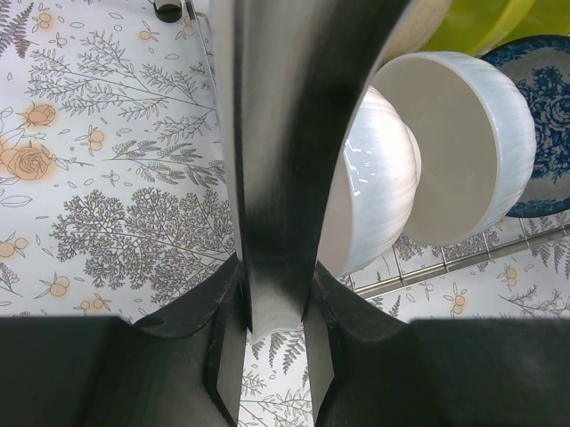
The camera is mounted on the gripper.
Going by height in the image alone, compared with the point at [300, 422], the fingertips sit higher.
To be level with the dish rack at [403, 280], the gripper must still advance 7.0 centimetres.
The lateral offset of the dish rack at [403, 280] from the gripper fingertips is 11.0 centimetres right.
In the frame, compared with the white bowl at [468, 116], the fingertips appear lower.
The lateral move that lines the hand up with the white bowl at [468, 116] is 9.5 centimetres right.
